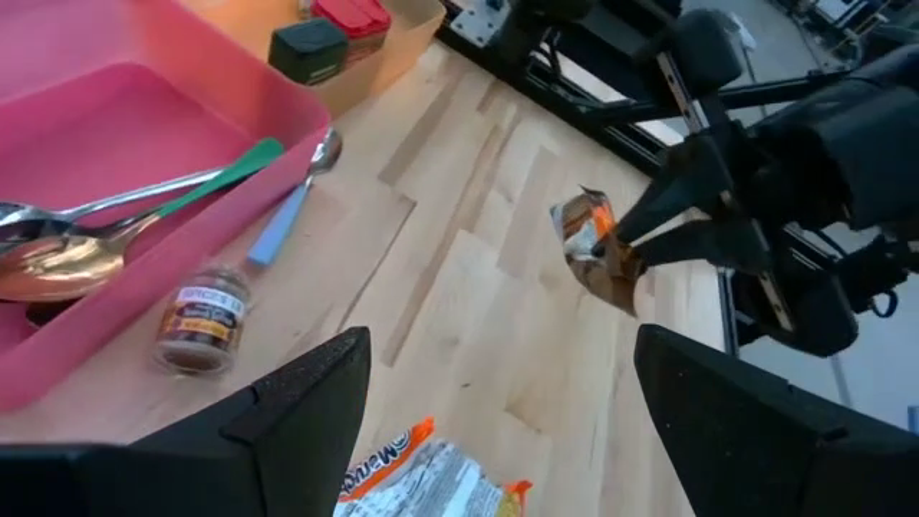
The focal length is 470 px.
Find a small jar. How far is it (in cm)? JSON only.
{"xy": [206, 313], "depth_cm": 24.7}
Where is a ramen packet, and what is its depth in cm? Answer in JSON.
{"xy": [608, 267], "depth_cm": 25.2}
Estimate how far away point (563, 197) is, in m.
0.525
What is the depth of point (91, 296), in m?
0.208
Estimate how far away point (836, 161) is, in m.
0.193
